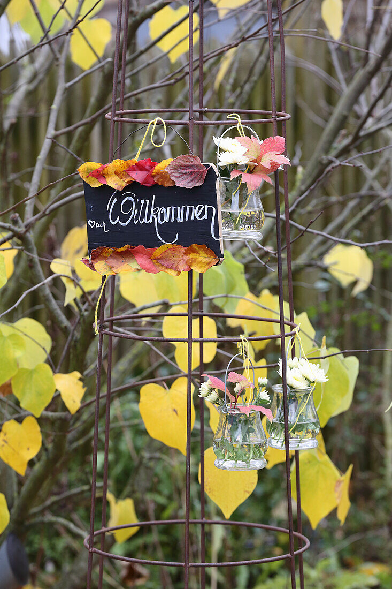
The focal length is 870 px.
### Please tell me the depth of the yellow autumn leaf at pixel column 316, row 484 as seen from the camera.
~131.0cm

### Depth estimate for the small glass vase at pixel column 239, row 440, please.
~116.9cm

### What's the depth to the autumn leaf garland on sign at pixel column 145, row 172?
~112.7cm

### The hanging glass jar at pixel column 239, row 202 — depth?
~120.6cm

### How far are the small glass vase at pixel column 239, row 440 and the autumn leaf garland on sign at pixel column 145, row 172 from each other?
~37.7cm

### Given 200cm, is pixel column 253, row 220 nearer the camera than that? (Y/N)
Y

